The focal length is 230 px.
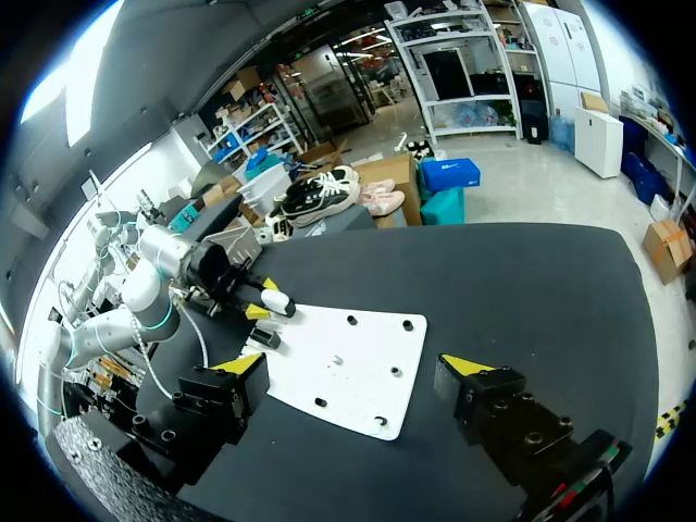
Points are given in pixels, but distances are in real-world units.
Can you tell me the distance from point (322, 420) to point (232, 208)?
1523mm

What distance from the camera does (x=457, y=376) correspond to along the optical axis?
3.04 inches

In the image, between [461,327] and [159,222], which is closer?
[461,327]

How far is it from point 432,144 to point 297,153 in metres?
2.118

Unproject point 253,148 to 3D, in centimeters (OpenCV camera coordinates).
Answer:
(-178.0, -224.8, 341.8)

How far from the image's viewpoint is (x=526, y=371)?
0.592 feet

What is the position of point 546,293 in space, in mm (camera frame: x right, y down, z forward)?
(253, 26, 221)

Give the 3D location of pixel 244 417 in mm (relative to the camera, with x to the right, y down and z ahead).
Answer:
(-41, 54, 66)

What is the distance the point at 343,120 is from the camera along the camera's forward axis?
4085 millimetres

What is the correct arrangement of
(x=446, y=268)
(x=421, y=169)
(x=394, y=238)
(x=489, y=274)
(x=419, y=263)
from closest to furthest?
(x=489, y=274)
(x=446, y=268)
(x=419, y=263)
(x=394, y=238)
(x=421, y=169)

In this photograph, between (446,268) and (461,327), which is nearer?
(461,327)

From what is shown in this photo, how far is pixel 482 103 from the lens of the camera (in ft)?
6.194

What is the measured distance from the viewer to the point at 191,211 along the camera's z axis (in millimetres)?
1754

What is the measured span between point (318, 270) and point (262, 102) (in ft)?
11.904

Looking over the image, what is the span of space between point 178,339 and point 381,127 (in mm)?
4515

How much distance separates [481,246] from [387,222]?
0.623m

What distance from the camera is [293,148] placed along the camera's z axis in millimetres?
3304

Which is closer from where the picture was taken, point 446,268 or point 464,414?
point 464,414

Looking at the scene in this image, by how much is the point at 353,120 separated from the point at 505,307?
508.8cm

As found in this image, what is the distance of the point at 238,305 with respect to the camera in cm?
35.0

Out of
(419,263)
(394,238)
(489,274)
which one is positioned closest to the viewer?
(489,274)

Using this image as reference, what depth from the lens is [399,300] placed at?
1.047ft

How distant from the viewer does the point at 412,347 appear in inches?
10.10
